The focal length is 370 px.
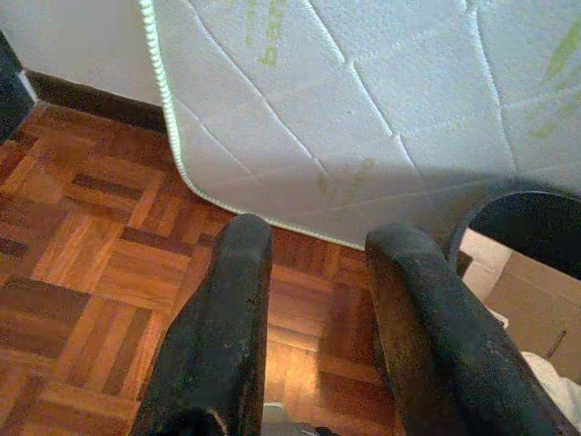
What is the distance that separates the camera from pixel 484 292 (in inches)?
18.42

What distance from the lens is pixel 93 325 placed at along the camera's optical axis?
547 millimetres

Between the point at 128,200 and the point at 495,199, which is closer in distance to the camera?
the point at 495,199

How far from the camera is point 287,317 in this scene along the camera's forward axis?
59.5 centimetres

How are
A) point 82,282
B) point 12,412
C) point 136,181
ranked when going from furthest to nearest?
point 136,181 > point 82,282 > point 12,412

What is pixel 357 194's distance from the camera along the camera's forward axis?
1.703 feet

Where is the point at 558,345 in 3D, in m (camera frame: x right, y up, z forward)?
(0.313, -0.150, 0.429)

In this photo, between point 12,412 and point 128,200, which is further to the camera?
point 128,200

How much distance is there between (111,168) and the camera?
0.67m

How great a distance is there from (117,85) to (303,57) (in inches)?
17.52

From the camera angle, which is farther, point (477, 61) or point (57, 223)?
point (57, 223)

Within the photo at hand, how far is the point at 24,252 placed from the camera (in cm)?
58.2

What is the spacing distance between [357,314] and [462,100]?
38.3 cm

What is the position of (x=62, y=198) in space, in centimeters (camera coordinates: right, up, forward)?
(-40.0, 3.4, 63.3)

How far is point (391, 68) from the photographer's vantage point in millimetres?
335

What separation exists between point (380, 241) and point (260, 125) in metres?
0.37

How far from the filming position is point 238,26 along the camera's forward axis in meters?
0.33

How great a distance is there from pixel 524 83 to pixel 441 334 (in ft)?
1.14

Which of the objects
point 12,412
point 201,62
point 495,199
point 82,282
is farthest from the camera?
point 82,282

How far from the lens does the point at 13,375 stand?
0.50 meters

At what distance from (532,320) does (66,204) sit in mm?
723

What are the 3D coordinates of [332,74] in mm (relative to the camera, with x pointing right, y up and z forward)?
(38, 138, 352)

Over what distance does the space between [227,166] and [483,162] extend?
333 millimetres
